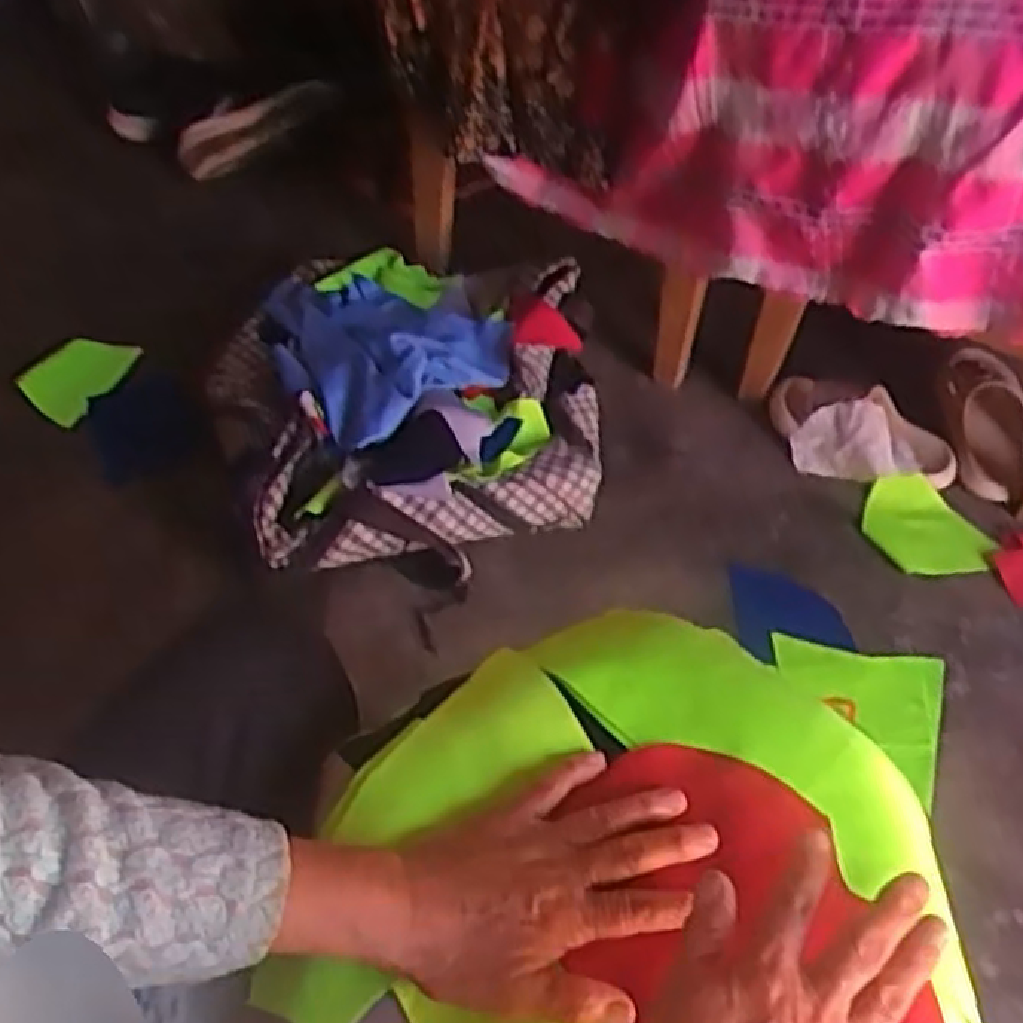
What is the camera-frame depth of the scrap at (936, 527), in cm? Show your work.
Edge pixels: (879, 478), (983, 572)
Actual size parallel to the image plane: about 16.4 cm
Size in pixels = sqrt((983 - 879)^2 + (572 - 478)^2) = 140 px
Focal length: about 1040 px
Depth = focal length * actual size / size in pixels = 1040 * 16.4 / 140 = 121.8 cm
